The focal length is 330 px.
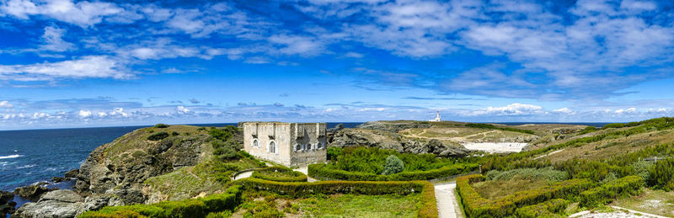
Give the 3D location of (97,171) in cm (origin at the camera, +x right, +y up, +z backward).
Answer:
(-3537, -920, -4931)

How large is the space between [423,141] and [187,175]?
45465 mm

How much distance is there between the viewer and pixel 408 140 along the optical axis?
237 feet

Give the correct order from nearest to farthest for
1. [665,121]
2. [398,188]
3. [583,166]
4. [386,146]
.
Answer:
[583,166], [398,188], [665,121], [386,146]

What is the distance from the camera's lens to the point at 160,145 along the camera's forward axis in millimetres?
54188

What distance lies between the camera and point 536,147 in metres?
51.9

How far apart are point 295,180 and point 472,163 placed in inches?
762

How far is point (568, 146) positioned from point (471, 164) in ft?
45.6

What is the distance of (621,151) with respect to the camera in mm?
28047

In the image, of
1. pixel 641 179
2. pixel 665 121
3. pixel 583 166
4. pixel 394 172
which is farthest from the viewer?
pixel 665 121

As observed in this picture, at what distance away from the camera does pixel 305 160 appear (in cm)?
4209

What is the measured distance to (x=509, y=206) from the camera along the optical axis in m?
16.8

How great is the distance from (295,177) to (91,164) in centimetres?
4177

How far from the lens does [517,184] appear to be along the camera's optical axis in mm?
22656

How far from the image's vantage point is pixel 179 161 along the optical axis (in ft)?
165

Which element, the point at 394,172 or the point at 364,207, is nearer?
the point at 364,207

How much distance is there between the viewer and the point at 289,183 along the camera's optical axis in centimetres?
2869

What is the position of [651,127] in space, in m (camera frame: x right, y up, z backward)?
(39.87, -2.35, -42.34)

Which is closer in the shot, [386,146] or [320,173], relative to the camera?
[320,173]

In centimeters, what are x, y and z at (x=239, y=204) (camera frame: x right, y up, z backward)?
(-749, -739, -2572)

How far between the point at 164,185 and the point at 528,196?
33772 mm

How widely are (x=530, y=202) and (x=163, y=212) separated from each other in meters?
20.2

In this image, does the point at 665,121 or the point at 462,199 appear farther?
the point at 665,121
